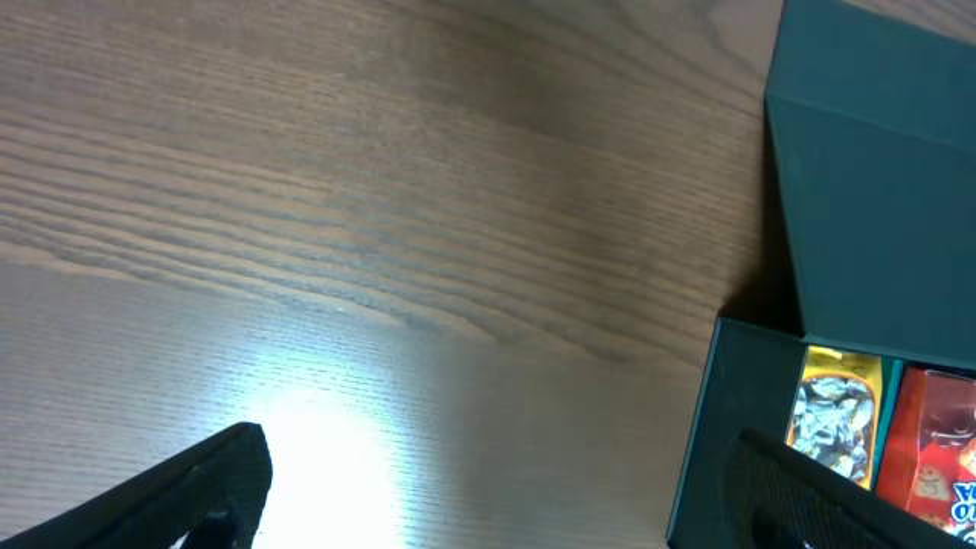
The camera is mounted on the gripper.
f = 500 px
Splitting the image down the middle, would the left piece hold more or less of the biscuit-stick box at 926,479 than the right piece? less
In the camera image, if the gripper moves a little to the left, is it moving toward or away from the lid at 873,78? away from
Was the camera aimed too far left to have the lid at 873,78 centred? yes
Splitting the photo down the middle, which half would be wrong to throw away if the part of the biscuit-stick box at 926,479 is needed, left or right? right
